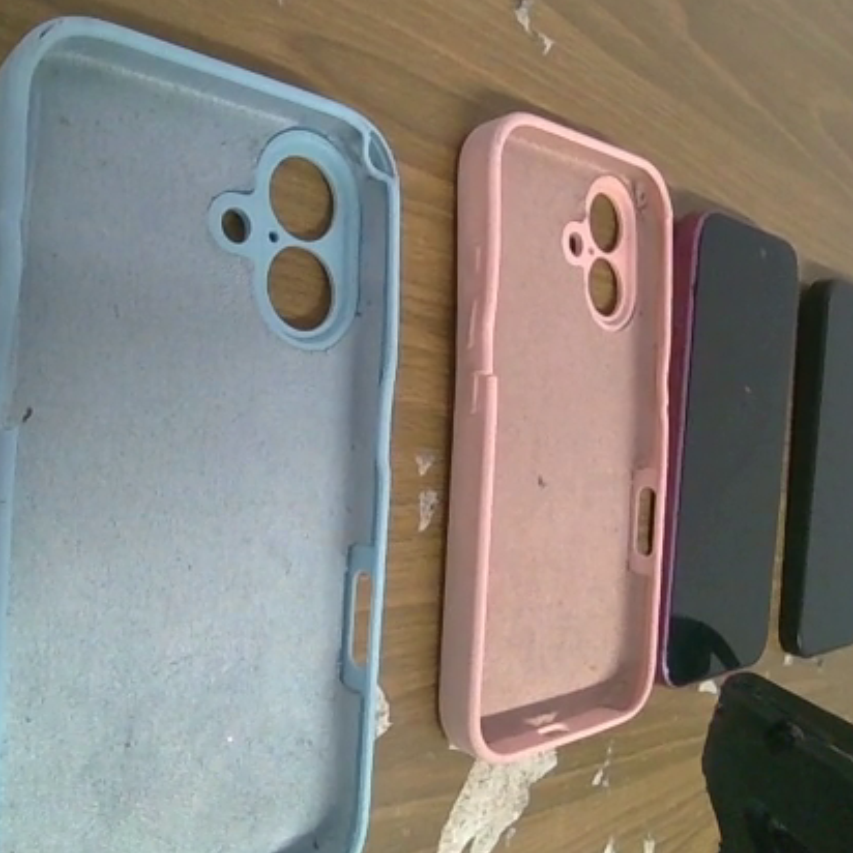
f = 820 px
Question: Distance between end-effector fingertips and the pink case at (553, 570) (mm)?
Answer: 128 mm

